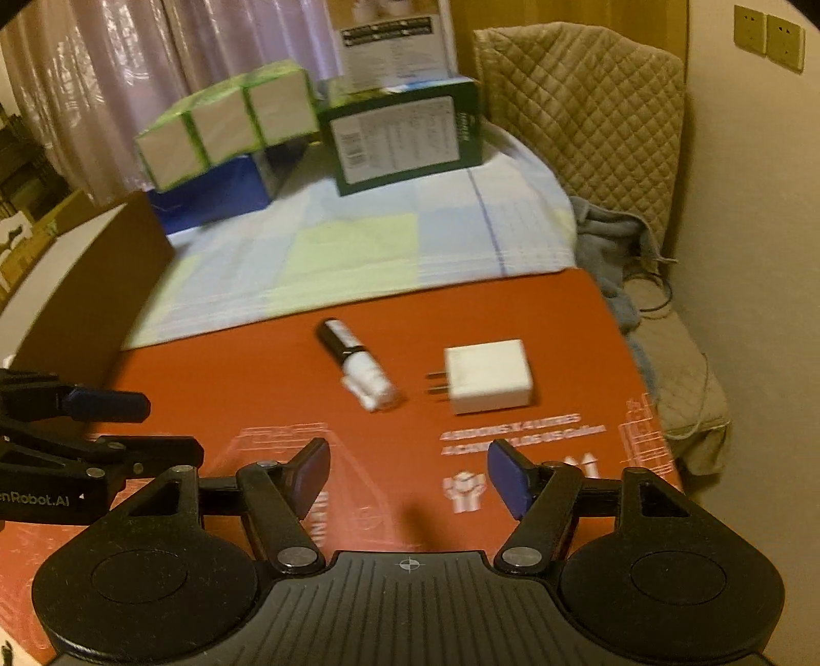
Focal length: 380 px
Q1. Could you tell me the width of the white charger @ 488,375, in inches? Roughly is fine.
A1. About 2 inches.

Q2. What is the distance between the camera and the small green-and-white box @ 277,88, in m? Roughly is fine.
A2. About 0.38 meters.

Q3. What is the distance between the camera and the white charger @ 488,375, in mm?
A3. About 238 millimeters.

